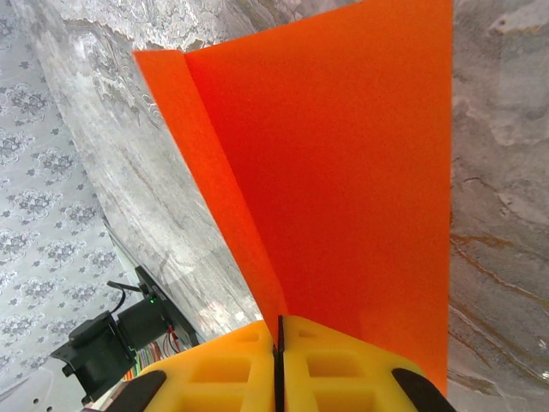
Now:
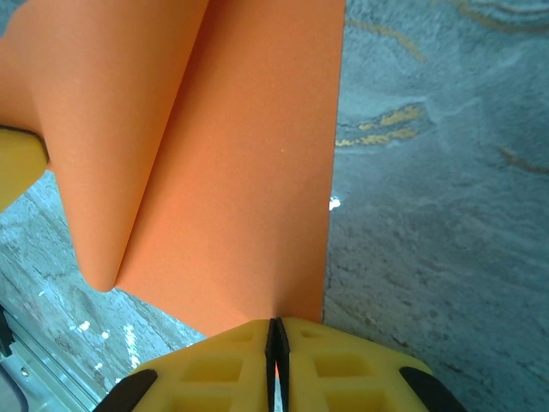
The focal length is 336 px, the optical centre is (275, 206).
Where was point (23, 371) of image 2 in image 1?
hidden
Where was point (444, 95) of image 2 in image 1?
[505, 387]
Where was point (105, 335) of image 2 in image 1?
hidden
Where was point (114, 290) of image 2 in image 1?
hidden
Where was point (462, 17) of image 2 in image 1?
[510, 362]
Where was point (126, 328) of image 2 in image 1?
hidden
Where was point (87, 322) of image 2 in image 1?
hidden
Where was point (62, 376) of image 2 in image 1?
hidden
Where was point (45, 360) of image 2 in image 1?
hidden
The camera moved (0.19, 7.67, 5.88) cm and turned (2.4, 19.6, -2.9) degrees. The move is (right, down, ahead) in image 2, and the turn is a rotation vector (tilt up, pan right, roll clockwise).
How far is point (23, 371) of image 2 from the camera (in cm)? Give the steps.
Same point in image 1: hidden, so can't triangulate
Depth ≈ 33.8 cm
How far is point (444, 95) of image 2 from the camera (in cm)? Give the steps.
Same point in image 1: (505, 387)
Lens distortion: small
Without the rotation = (505, 387) rotated by (-2.4, -19.6, 2.9) degrees = (359, 385)
Disparity in y = 385 - 95 = 290 px
Pixels from centre = 385 - 206 = 179 px
Depth = (focal length × move down - pixels from centre × move ahead) / disparity = (336 × 7.67 - 179 × 5.88) / 290 = (2577.12 - 1052.52) / 290 = 1524.6 / 290 = 5.3 cm
